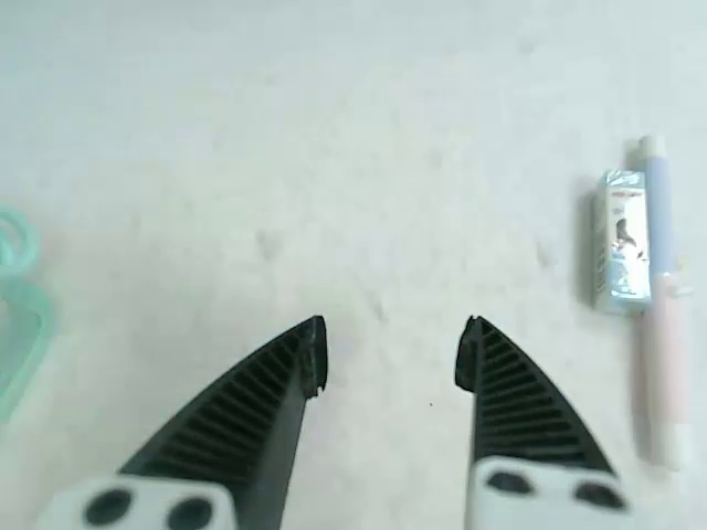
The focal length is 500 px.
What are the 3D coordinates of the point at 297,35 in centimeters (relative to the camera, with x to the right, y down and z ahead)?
(-4.0, -13.5, 29.4)

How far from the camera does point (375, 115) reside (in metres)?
0.264

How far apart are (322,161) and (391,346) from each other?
0.103m

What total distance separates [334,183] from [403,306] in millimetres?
74

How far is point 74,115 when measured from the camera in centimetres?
28.2

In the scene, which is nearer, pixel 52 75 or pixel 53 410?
pixel 53 410

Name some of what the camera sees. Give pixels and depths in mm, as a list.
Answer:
- small light-blue eraser (622, 241): 194 mm
- pale pen (660, 331): 184 mm

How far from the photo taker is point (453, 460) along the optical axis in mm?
186

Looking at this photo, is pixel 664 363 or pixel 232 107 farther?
pixel 232 107

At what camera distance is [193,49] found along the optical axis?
11.69 inches

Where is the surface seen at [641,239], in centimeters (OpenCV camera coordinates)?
(10.7, -1.0, 19.4)

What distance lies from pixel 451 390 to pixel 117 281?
159 mm

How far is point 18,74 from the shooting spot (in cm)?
30.2

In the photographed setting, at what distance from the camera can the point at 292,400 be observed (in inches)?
4.28

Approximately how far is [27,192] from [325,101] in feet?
0.537

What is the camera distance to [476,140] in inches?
9.91

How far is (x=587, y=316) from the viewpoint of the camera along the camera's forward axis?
205 millimetres
